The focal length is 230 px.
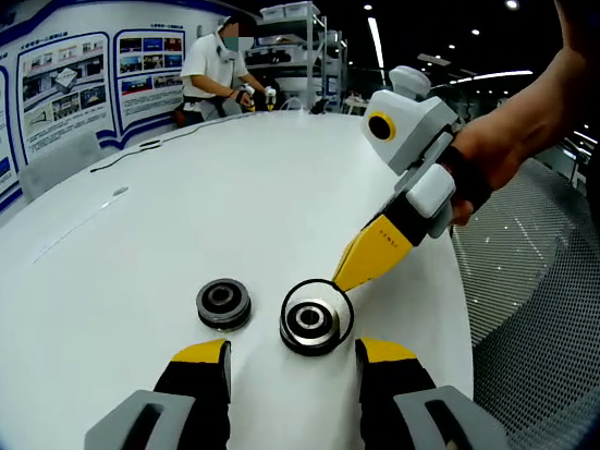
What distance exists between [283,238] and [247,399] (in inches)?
6.87

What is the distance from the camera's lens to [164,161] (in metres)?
0.538

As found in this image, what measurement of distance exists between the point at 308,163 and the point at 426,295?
0.366 metres

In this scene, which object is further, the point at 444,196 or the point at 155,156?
the point at 155,156

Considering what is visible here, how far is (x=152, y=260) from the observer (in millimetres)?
216

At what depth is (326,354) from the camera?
14.4cm

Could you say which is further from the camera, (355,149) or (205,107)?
(205,107)

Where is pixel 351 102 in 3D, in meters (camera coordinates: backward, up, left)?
(-4.580, 2.738, -1.166)

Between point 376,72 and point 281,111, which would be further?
point 376,72

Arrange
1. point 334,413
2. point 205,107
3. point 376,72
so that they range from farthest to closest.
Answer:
point 376,72
point 205,107
point 334,413

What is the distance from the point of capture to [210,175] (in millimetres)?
422

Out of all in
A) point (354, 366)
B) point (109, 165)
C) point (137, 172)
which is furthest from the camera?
point (109, 165)

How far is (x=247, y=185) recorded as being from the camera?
0.380 meters

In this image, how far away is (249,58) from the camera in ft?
6.934

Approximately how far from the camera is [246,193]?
1.157 feet

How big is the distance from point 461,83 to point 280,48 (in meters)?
5.531

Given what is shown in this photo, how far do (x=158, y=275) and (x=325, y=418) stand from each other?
0.651 feet

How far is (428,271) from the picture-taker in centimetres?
21.4

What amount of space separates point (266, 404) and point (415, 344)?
118mm

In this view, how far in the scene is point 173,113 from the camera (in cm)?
216.7

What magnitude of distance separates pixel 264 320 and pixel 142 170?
551 millimetres

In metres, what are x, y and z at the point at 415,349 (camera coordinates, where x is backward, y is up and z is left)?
(-0.142, -0.094, -0.090)

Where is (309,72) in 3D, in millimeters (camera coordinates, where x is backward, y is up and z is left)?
(-1985, 1557, -116)
